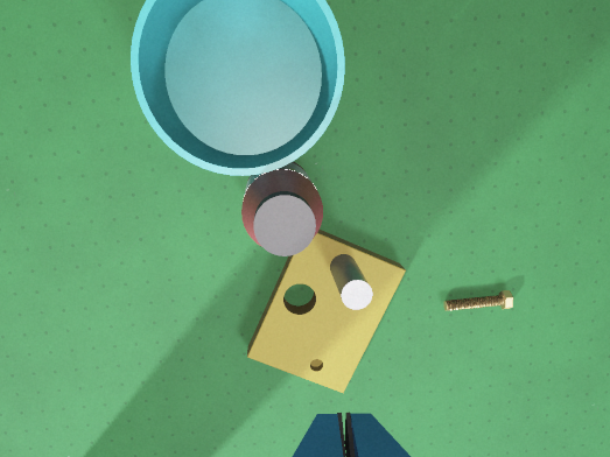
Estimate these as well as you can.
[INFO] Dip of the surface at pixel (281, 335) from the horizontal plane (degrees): 0
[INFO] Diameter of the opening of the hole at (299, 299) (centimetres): 2
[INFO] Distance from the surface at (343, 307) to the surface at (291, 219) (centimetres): 13
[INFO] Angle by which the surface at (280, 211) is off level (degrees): 0
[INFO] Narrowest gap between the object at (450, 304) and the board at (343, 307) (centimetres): 4
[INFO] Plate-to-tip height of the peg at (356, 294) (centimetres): 6
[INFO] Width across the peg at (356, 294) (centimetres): 2
